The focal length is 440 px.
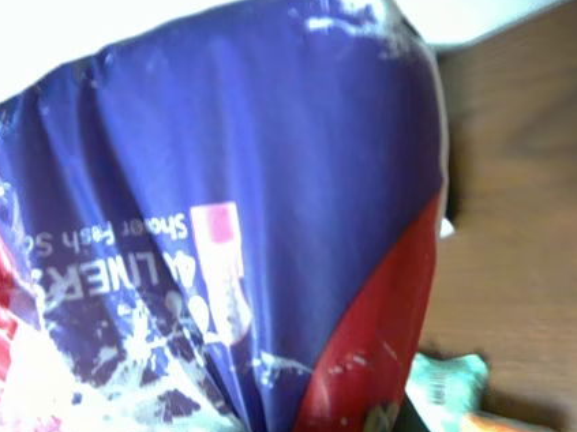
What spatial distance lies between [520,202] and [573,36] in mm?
124

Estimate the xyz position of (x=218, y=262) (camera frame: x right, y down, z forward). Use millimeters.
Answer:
(-12, 8, 76)

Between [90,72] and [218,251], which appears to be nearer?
[218,251]

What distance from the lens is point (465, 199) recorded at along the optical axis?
34.1 cm

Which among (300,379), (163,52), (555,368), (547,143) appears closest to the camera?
(300,379)

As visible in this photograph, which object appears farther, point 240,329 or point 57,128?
point 57,128

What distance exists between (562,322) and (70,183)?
294mm

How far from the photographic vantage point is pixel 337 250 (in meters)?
0.068

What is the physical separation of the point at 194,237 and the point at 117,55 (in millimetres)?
45

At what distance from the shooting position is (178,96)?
0.278 feet

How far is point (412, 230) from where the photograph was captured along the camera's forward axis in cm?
7.0

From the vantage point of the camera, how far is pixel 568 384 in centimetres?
26.3

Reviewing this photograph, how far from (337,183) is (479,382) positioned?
0.947 feet

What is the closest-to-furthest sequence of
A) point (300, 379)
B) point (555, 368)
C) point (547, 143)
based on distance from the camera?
1. point (300, 379)
2. point (555, 368)
3. point (547, 143)

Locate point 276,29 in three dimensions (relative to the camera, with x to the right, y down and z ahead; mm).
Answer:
(-2, -33, 78)

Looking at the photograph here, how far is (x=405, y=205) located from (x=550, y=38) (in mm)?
329

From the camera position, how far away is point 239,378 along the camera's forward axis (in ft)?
0.226

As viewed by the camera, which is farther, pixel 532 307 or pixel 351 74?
pixel 532 307

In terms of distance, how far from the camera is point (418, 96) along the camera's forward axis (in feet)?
0.239

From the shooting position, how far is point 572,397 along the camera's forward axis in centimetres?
26.0

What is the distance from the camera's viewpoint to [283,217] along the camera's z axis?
0.235 feet

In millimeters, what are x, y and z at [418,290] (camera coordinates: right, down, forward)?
(21, 12, 70)
